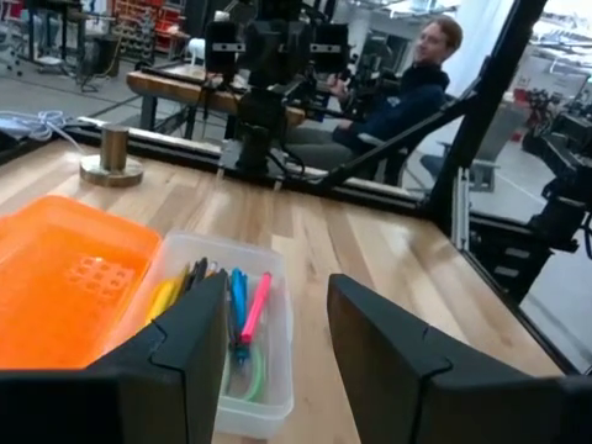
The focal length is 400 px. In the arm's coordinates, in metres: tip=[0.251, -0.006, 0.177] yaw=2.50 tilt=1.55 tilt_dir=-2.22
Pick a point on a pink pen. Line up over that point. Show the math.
Pink pen: at (262, 291)
Going straight down, the gripper lands: below the image
Gap right in the image: about 0.035 m
Gap up in the image: about 0.254 m
Image right, in the arm's axes = (cos(yaw), sin(yaw)) = (cos(2.50), sin(2.50)) = (-0.801, 0.598)
Image up, in the arm's axes = (-sin(yaw), cos(yaw)) = (-0.598, -0.801)
Move = gap right * image right + gap up * image up = 0.035 * (-0.801, 0.598) + 0.254 * (-0.598, -0.801) = (-0.180, -0.183) m
Target = tip + move = (0.251, -0.006) + (-0.180, -0.183) = (0.071, -0.189) m
Distance to move = sqrt((-0.180)^2 + (-0.183)^2) = 0.257 m
Lined up to begin with (within 0.02 m)? 0.257 >= 0.02, so no
